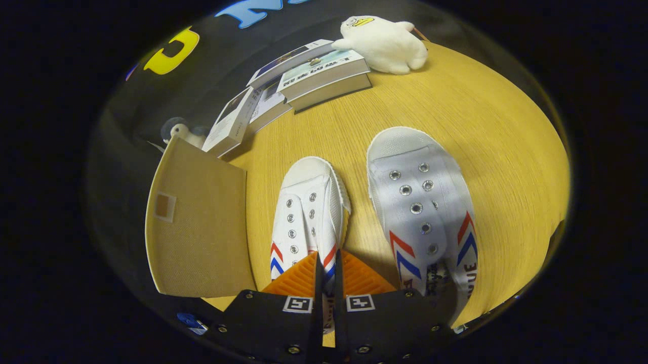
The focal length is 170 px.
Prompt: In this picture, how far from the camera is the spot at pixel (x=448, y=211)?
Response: Roughly 100 mm.

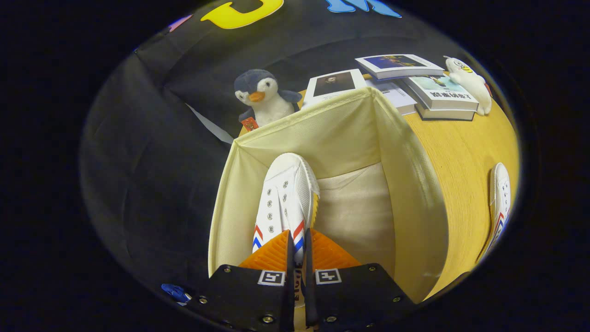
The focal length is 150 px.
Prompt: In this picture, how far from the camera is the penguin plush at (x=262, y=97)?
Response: Roughly 290 mm.

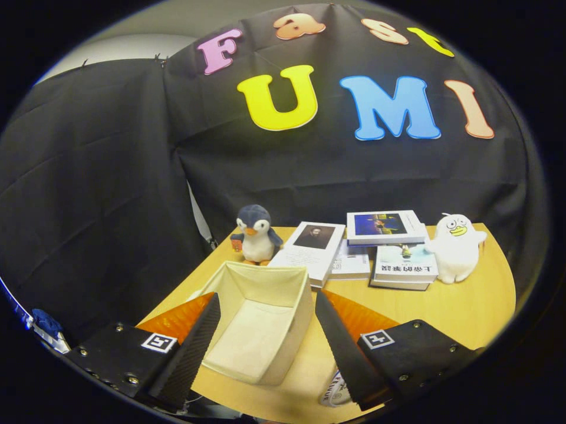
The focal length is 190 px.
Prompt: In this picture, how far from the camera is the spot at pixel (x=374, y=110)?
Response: Roughly 569 mm.

